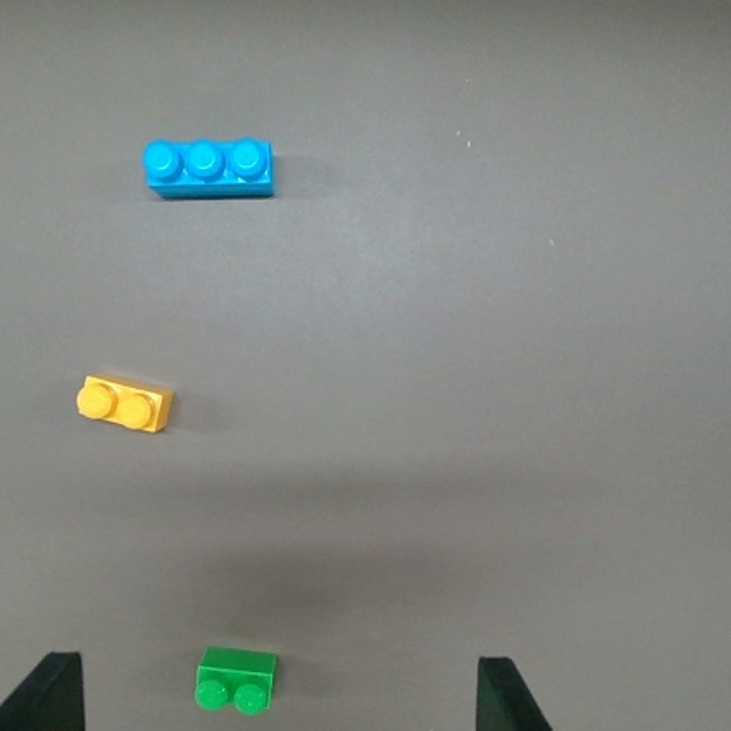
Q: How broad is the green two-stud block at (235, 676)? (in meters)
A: It measures about 0.043 meters.
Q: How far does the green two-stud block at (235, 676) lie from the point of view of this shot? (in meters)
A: Estimated at 0.548 meters.
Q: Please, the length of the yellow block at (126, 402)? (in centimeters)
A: Around 6.9 centimeters long.
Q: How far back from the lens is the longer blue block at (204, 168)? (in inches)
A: It's about 19.3 inches away.
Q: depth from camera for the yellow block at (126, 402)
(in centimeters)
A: The camera is 51.5 centimeters from the yellow block at (126, 402).
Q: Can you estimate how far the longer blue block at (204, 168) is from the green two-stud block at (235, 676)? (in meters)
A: About 0.401 meters.
